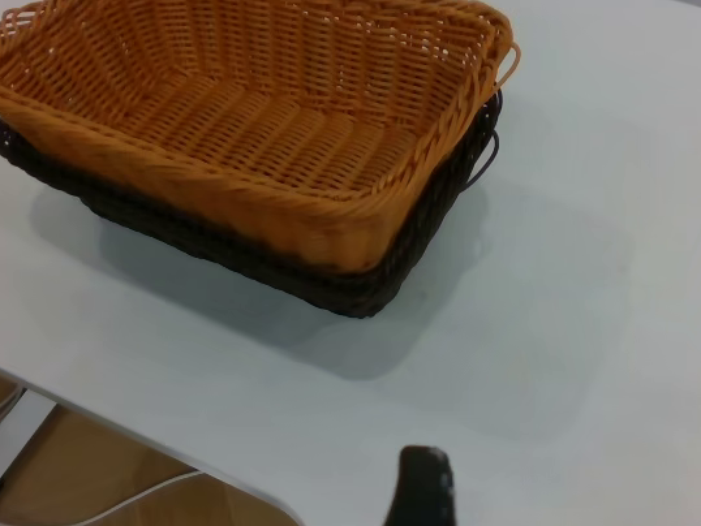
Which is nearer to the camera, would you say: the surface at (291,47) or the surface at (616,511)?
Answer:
surface at (616,511)
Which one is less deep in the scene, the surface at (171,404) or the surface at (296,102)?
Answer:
surface at (171,404)
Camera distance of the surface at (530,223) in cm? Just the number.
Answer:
58.5
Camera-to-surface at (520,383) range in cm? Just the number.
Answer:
51.1
